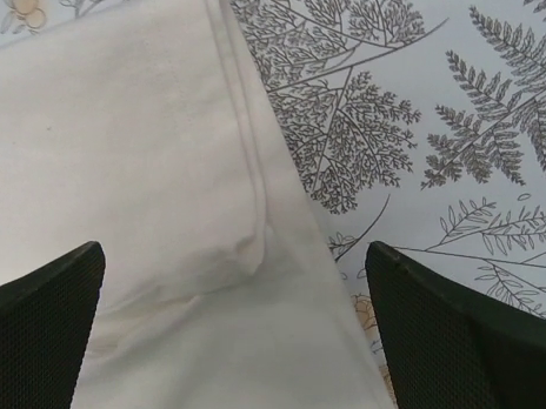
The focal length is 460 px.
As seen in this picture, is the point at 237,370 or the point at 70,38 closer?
the point at 70,38

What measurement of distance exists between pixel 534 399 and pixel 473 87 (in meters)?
0.145

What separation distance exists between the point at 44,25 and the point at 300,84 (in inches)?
4.26

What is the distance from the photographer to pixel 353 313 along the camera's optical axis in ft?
0.677

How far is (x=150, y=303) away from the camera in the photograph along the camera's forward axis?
0.677ft

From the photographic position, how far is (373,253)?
0.147m

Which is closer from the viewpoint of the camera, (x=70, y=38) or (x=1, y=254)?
(x=70, y=38)

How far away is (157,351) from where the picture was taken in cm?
21.2

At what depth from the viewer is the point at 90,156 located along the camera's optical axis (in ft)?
0.631

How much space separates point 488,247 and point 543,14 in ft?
0.306

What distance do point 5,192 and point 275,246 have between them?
0.401 feet

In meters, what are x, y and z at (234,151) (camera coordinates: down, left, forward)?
(-0.022, 0.016, 0.192)

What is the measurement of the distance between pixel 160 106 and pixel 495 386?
155mm

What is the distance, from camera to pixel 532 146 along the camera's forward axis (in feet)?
0.627

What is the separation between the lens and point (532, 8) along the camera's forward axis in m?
0.180

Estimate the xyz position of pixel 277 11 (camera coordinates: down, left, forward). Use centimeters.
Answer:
(-7.6, -0.2, 18.0)

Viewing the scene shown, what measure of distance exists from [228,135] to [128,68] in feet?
0.162

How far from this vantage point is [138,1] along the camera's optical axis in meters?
0.179

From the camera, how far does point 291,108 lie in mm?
188

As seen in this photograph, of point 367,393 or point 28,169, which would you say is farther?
point 367,393

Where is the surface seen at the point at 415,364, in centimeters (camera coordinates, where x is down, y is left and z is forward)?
(3.8, -3.3, 11.1)
